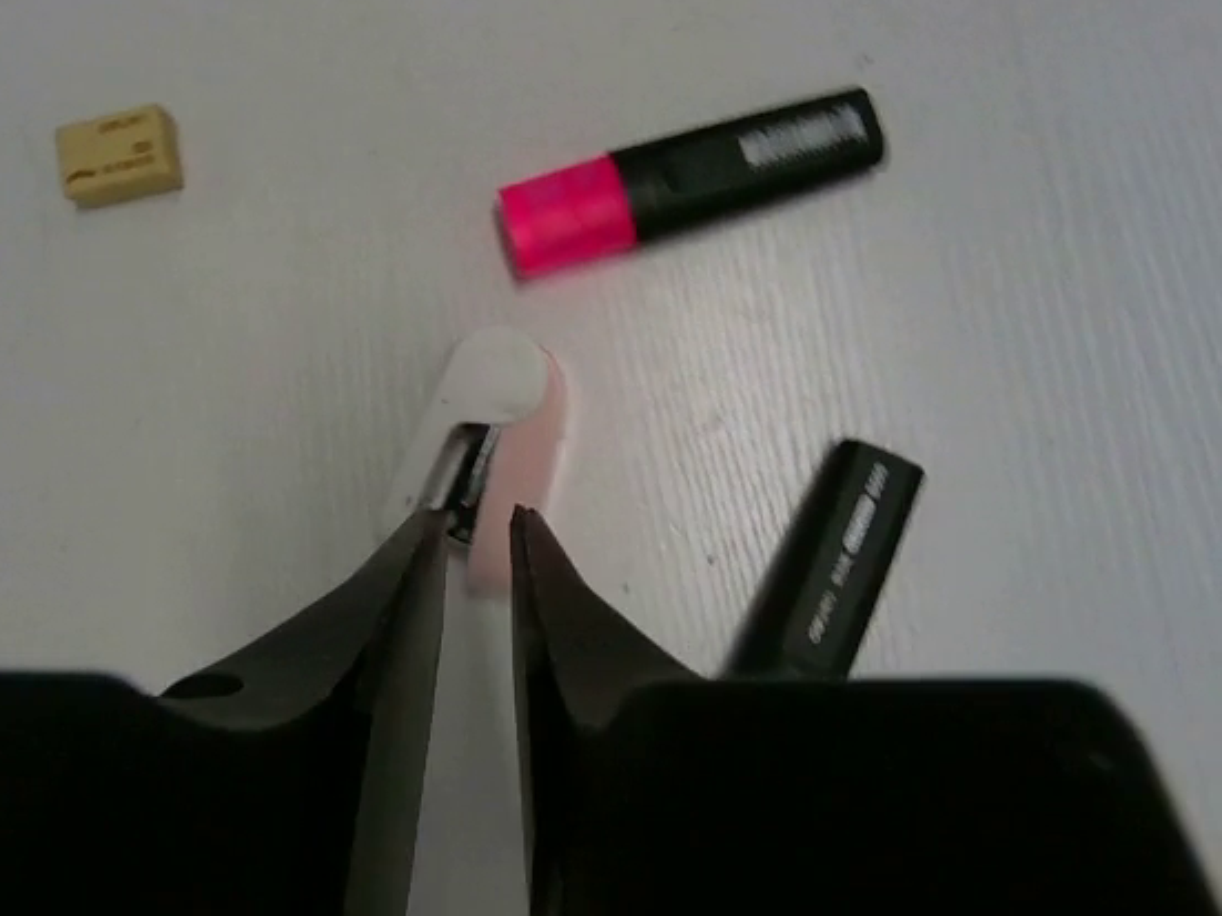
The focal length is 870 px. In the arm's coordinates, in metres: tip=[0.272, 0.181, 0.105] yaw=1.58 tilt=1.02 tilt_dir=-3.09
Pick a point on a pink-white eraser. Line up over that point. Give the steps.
Pink-white eraser: at (495, 424)
Spot straight below the gripper: (513, 537)
Offset right in the image ≈ -0.003 m
Offset up in the image ≈ 0.028 m
Image right, in the arm's axes = (cos(yaw), sin(yaw)) = (cos(1.58), sin(1.58)) = (-0.009, 1.000)
Image up, in the arm's axes = (-sin(yaw), cos(yaw)) = (-1.000, -0.009)
Move = offset right × image right + offset up × image up = -0.003 × (-0.009, 1.000) + 0.028 × (-1.000, -0.009) = (-0.028, -0.003) m
Target = tip + move = (0.272, 0.181) + (-0.028, -0.003) = (0.244, 0.178) m
Distance to move = √((-0.028)² + (-0.003)²) = 0.028 m
Already lined up (within 0.02 m)? 0.028 ≥ 0.02, so no
